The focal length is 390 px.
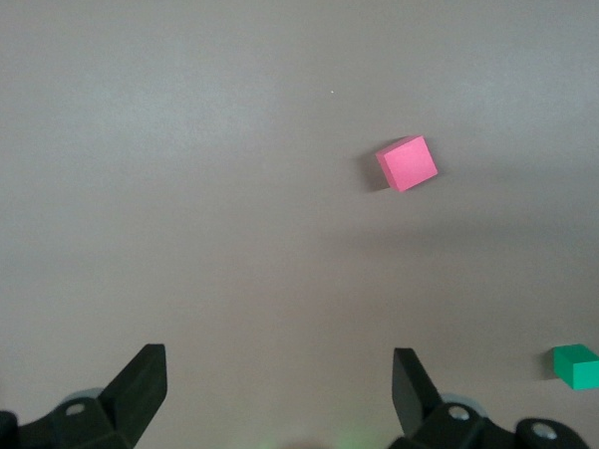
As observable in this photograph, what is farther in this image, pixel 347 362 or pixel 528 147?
pixel 347 362

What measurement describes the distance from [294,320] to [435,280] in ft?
0.794

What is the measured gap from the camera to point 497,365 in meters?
0.667

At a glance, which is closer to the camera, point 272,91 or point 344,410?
point 272,91

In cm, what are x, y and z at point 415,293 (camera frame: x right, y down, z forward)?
(19.2, 11.4, 63.8)

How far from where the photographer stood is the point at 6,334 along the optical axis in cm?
65.7

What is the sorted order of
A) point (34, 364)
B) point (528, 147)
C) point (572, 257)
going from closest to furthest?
point (528, 147) → point (572, 257) → point (34, 364)

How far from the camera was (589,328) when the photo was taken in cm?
65.1

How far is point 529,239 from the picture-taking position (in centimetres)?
61.7

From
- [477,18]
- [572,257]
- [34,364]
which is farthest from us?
[34,364]

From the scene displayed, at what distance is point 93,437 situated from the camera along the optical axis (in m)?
0.090

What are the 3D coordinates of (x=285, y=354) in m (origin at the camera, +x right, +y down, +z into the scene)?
(-0.024, 0.224, 0.663)

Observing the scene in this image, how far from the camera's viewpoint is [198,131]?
58.2 centimetres

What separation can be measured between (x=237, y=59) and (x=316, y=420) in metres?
0.620

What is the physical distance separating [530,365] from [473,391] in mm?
108

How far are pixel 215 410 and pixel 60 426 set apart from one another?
2.164 feet

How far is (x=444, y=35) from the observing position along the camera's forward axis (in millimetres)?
551

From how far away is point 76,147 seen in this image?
589mm

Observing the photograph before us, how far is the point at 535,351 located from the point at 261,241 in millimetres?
511

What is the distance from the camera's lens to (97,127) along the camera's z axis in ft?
1.908

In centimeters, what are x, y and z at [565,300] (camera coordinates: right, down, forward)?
(44.8, 12.7, 63.9)

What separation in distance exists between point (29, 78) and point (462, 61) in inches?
25.07

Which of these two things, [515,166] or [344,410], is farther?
[344,410]
